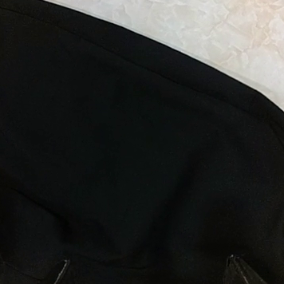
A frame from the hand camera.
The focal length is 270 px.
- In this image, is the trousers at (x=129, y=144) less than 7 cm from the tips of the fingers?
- nope
